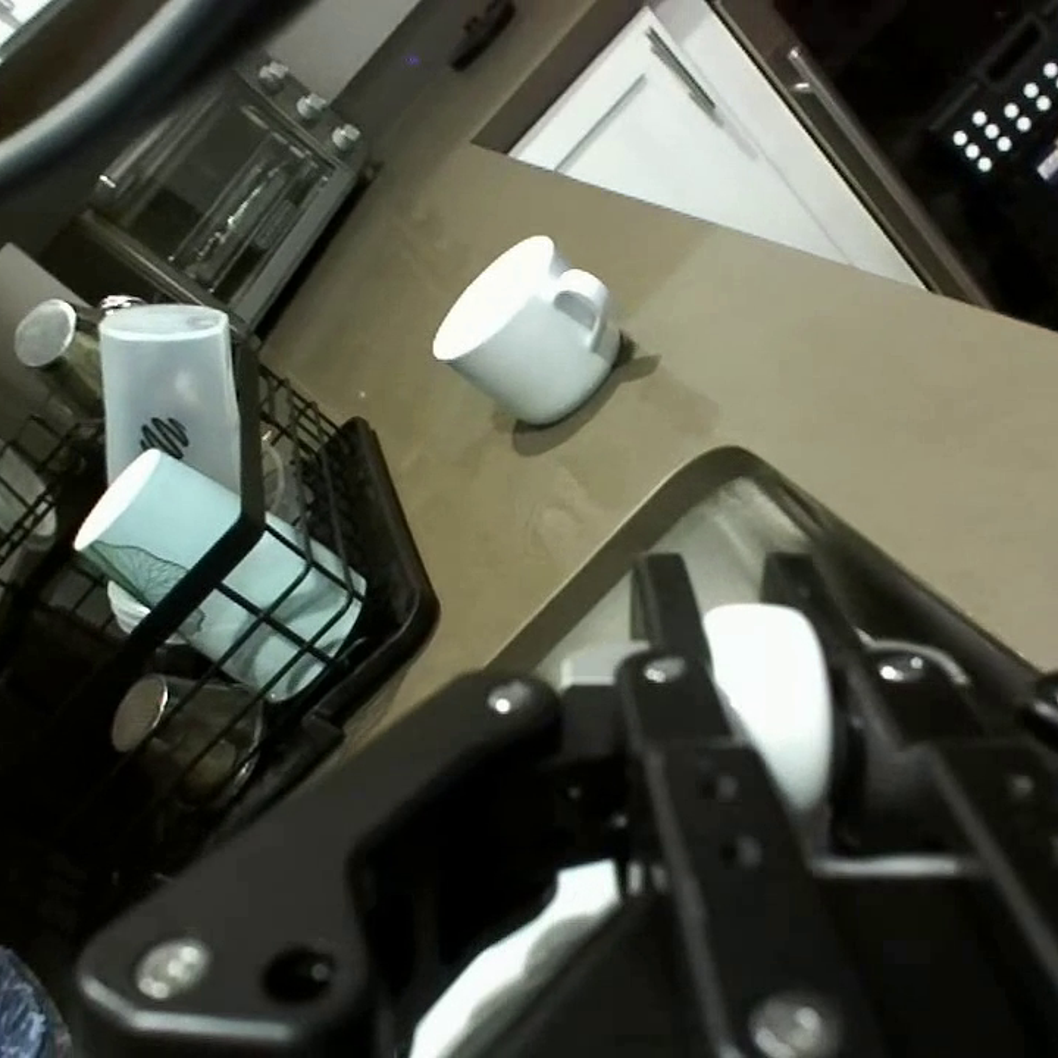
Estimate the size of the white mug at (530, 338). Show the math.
Actual span ~ 8.4 cm
Endpoints: (488, 392), (584, 272)
Apparent span = sqrt((584 - 488)**2 + (392 - 272)**2) = 154 px
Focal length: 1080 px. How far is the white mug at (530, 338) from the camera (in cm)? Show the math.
Distance = focal length * actual span / apparent span = 1080 * 8.4 / 154 = 58.9 cm
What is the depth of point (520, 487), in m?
0.593
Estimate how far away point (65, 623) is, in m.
0.756
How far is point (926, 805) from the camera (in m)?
0.101
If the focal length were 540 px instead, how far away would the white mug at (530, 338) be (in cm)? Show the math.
Distance = focal length * actual span / apparent span = 540 * 8.4 / 154 = 29.5 cm
